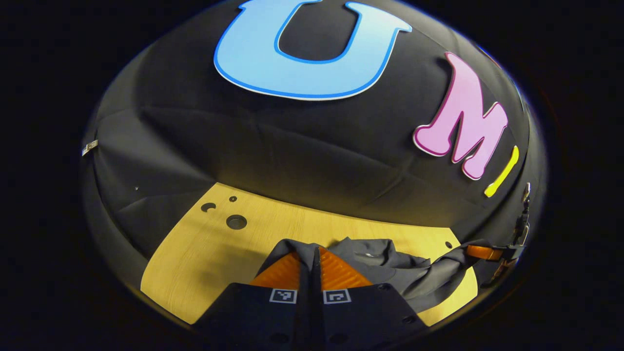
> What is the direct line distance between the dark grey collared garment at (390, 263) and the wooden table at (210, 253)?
~452mm
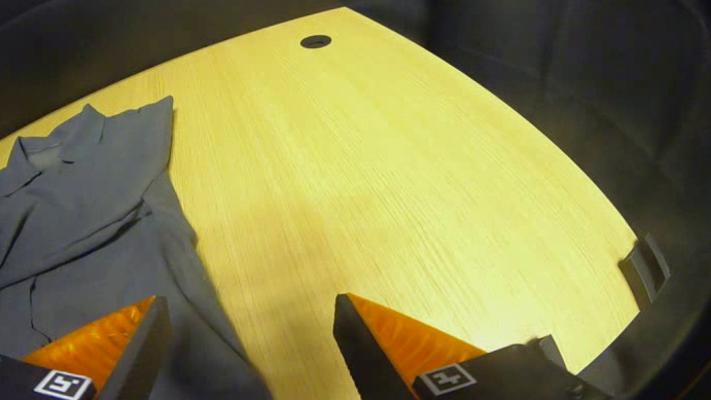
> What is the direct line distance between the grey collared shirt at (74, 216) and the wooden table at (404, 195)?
~366mm
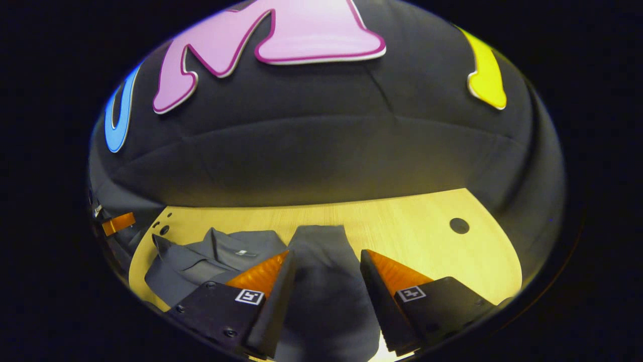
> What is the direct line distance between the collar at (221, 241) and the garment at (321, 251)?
~219mm
